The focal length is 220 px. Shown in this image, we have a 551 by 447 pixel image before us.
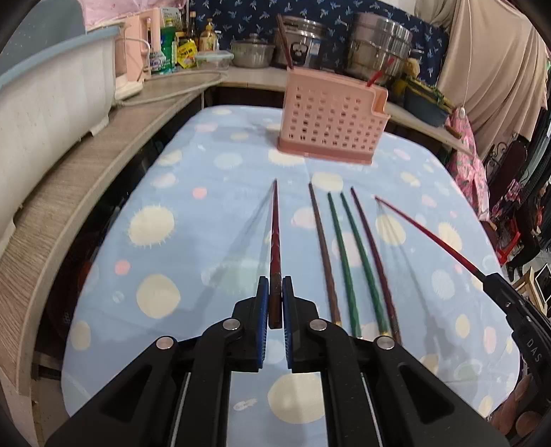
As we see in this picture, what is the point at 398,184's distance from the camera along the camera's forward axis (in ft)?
1.163

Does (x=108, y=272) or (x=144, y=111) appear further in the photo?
(x=144, y=111)

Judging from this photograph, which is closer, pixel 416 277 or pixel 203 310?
pixel 203 310

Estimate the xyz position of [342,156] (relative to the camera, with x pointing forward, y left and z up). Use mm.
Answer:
(368, -121, 121)

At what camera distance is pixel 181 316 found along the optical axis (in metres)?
0.175

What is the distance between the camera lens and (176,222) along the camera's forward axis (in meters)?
0.242

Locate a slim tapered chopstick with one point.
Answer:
(275, 240)

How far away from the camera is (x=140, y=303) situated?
0.571ft

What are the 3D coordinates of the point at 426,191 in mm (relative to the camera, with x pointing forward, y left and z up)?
(360, -306, 66)

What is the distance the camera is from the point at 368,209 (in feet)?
0.973

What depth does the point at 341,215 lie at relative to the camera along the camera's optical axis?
0.926ft

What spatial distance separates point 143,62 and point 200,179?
517mm

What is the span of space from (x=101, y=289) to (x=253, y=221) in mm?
197

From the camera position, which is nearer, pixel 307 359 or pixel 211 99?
pixel 307 359

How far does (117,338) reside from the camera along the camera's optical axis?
145mm

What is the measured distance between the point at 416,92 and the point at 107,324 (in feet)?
3.512

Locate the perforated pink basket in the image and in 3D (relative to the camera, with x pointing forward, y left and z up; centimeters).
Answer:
(331, 120), at (31.7, -9.1, 16.8)

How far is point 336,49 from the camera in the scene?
725 mm
